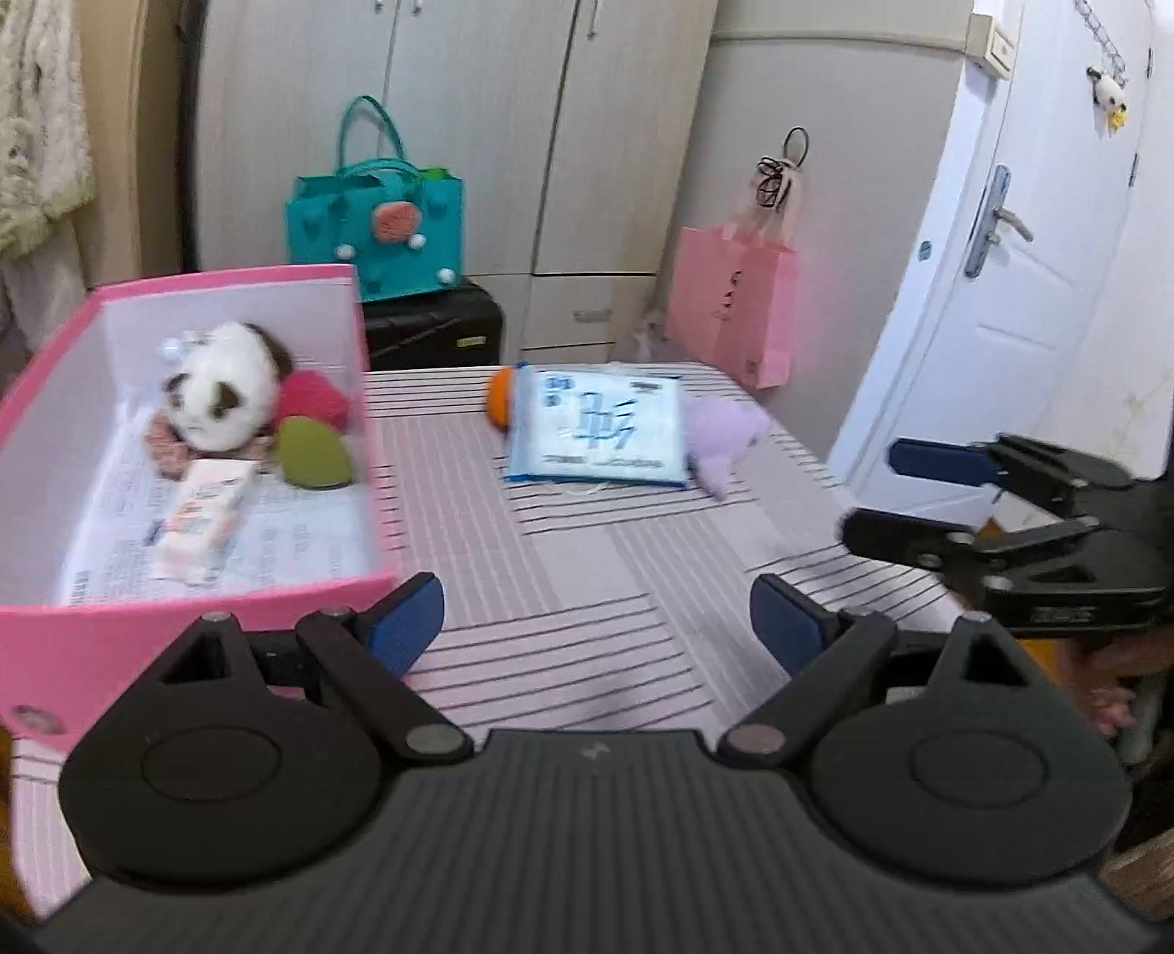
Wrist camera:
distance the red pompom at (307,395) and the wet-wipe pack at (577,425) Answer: 0.186 m
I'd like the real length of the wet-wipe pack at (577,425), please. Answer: 0.122 m
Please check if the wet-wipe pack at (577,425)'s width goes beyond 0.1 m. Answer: No
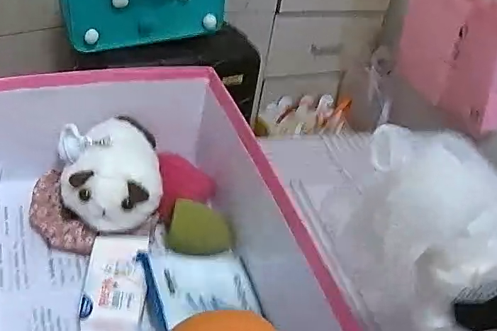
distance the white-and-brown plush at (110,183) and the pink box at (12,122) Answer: 0.112 m
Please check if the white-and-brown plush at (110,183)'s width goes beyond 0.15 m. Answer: No
